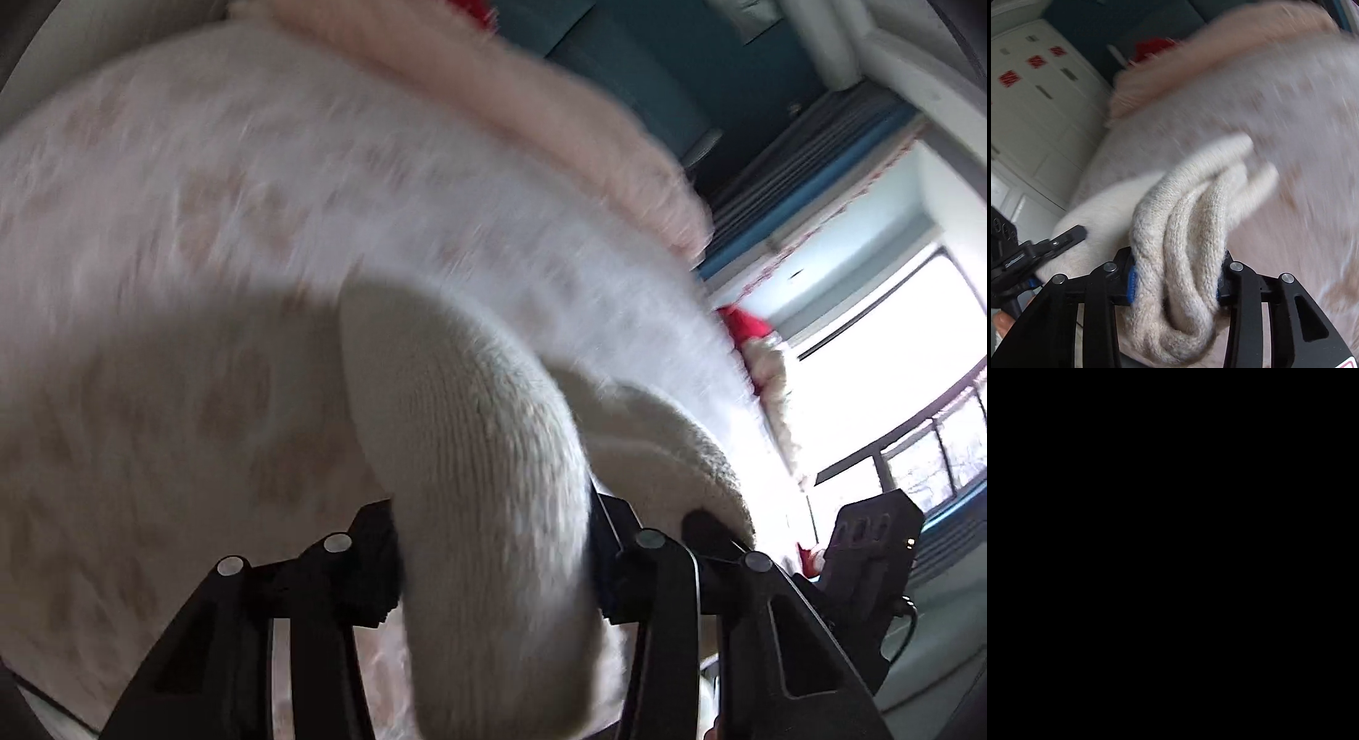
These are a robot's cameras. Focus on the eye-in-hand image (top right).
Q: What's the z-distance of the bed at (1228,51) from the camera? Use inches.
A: 26.7 in
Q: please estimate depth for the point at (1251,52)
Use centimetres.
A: 64.7 cm
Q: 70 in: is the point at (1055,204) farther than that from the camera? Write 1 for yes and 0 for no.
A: 0
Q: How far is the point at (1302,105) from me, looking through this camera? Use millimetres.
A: 278 mm
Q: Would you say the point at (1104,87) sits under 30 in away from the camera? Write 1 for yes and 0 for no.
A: 0
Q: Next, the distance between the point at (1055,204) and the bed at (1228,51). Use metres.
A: 1.525 m
